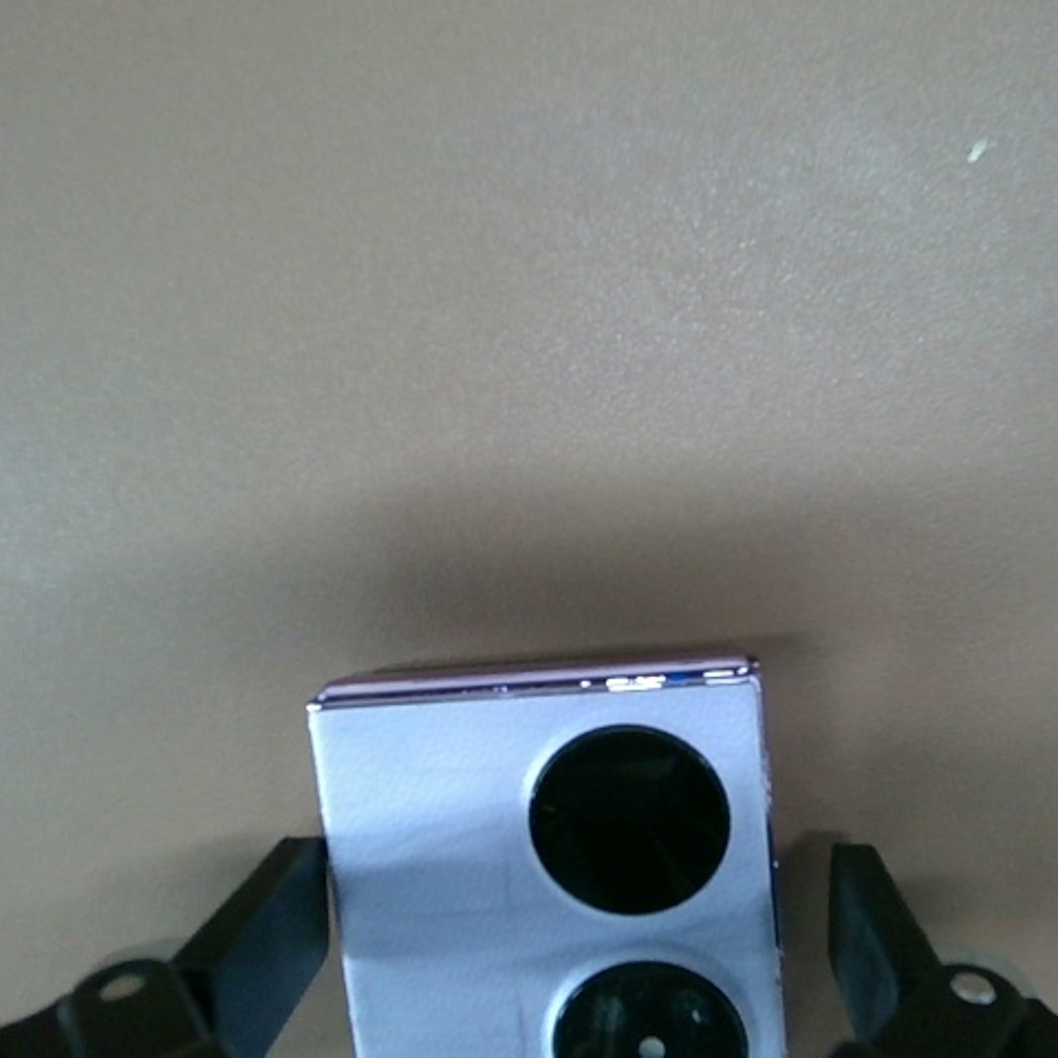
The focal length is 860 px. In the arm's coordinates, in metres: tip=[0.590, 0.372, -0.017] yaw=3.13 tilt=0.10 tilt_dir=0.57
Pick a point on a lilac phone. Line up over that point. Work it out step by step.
Lilac phone: at (552, 882)
Going straight down, the gripper lands at: (581, 861)
Gap right in the image ≈ -0.001 m
Gap up in the image ≈ 0.011 m, after correcting for the viewing angle (in raw pixels, the point is below the landing spot)
Image right, in the arm's axes = (cos(yaw), sin(yaw)) = (cos(3.13), sin(3.13)) = (-1.000, 0.012)
Image up, in the arm's axes = (-sin(yaw), cos(yaw)) = (-0.012, -1.000)
Move = gap right × image right + gap up × image up = -0.001 × (-1.000, 0.012) + 0.011 × (-0.012, -1.000) = (0.001, -0.011) m
Goal = tip + move = (0.590, 0.372) + (0.001, -0.011) = (0.591, 0.361) m
Distance to move = √(0.001² + (-0.011)²) = 0.011 m
Lined up before the move (within 0.02 m)? 0.011 < 0.02, so yes
